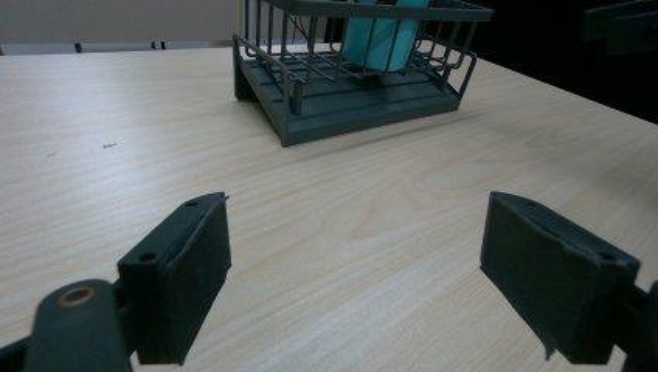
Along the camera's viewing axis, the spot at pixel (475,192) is ten inches out.
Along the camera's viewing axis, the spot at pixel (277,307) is six inches out.
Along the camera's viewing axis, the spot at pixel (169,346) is three inches out.
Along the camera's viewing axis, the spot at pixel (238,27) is sixty-five inches out.
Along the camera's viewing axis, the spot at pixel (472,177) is eleven inches out.
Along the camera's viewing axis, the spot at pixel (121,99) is eleven inches out.
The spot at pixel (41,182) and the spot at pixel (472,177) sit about twelve inches from each other.
